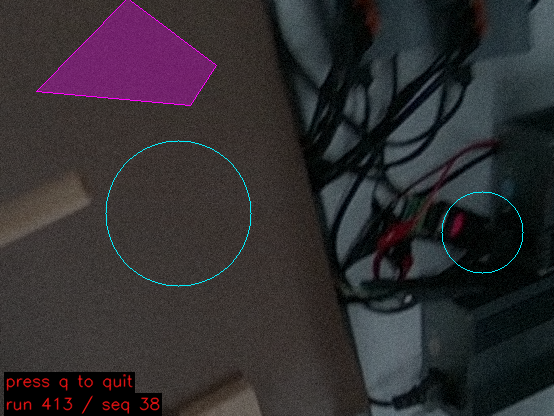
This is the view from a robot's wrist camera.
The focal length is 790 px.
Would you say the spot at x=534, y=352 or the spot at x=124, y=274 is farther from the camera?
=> The spot at x=534, y=352.
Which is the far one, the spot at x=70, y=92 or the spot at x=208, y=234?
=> The spot at x=208, y=234.
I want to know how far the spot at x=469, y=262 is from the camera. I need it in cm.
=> 68.4 cm.
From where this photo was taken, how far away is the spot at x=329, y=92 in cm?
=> 55.1 cm.
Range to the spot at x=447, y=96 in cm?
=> 63.3 cm.
